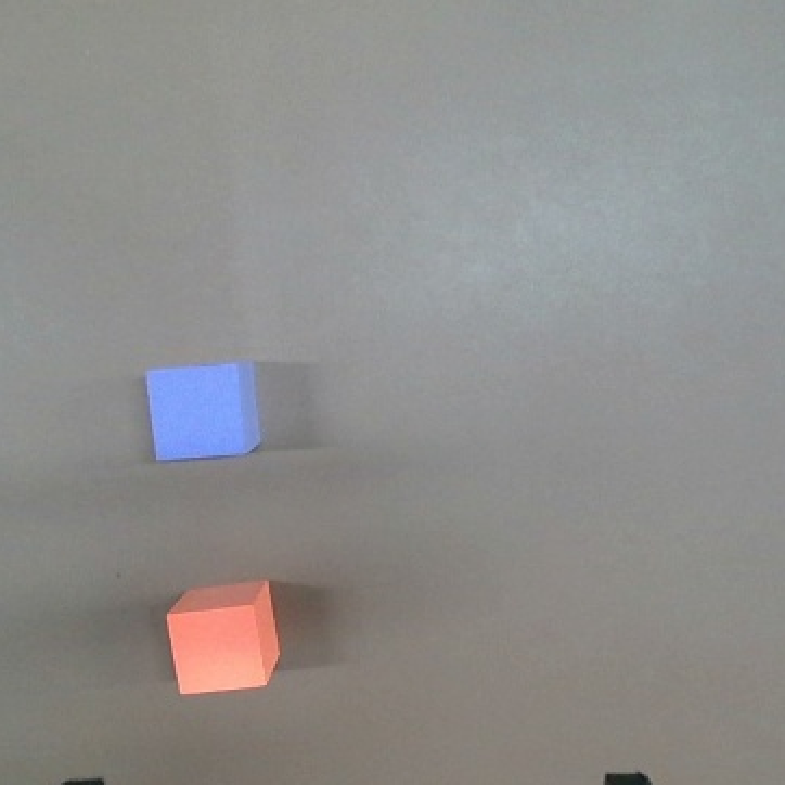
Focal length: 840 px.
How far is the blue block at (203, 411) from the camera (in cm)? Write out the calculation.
Physical size: about 6.0 cm
Endpoints: (200, 365), (207, 456)
Apparent size = sqrt((207 - 200)^2 + (456 - 365)^2) = 91 px
Depth = focal length * physical size / apparent size = 840 * 6.0 / 91 = 55.4 cm
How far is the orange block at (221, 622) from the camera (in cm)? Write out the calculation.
Physical size: about 7.6 cm
Endpoints: (216, 586), (231, 689)
Apparent size = sqrt((231 - 216)^2 + (689 - 586)^2) = 104 px
Depth = focal length * physical size / apparent size = 840 * 7.6 / 104 = 61.4 cm
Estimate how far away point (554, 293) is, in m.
0.59
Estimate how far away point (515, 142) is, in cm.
56.7
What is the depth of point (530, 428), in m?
0.61
